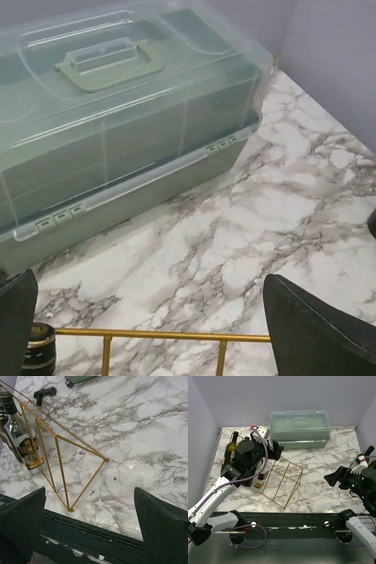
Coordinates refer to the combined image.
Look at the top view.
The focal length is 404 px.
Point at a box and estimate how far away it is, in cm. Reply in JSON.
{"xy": [92, 115], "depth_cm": 40.5}
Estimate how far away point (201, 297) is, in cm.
54.0
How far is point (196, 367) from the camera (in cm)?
48.8
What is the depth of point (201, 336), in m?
0.296
